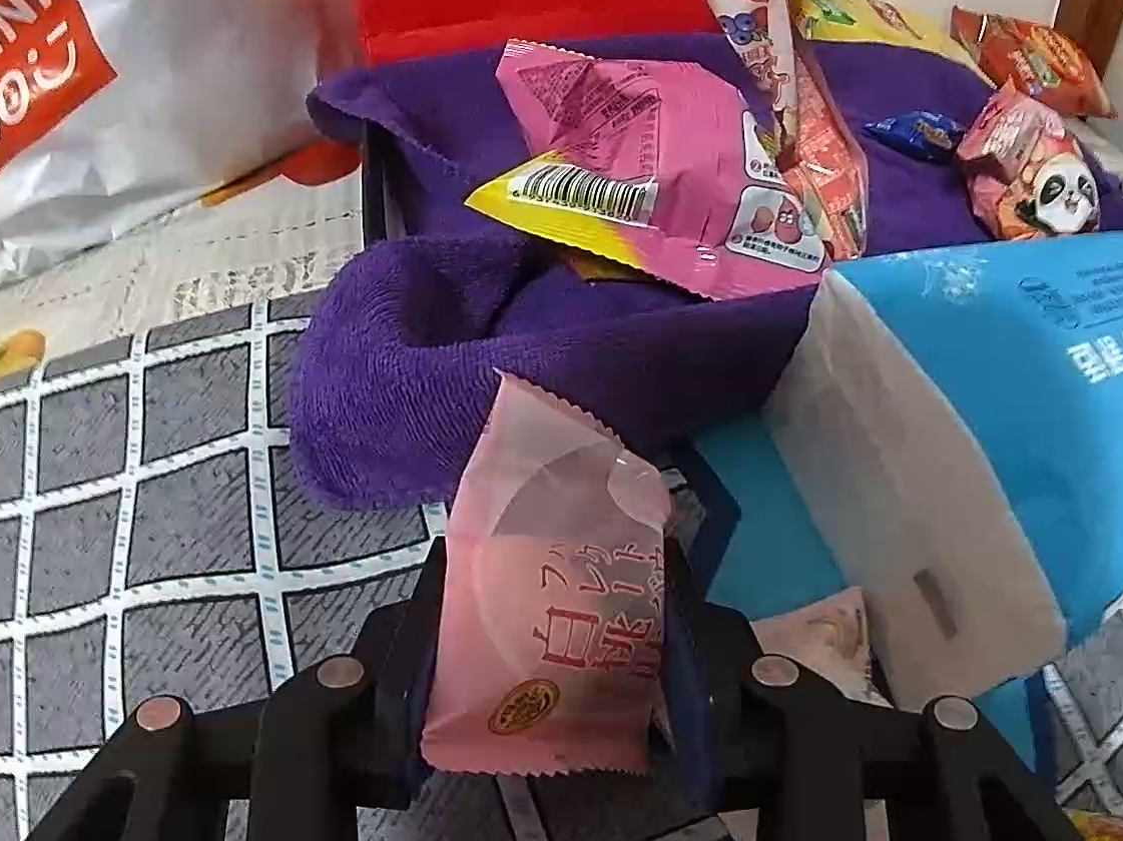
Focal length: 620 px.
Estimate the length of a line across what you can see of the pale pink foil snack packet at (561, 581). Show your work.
Physical size ≈ 3.6 cm
Edge pixels: (447, 568), (663, 594)
Apparent size = √((663 - 447)² + (594 - 568)²) = 218 px
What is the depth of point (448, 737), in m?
0.09
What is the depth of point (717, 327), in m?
0.13
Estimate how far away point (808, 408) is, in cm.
13.1
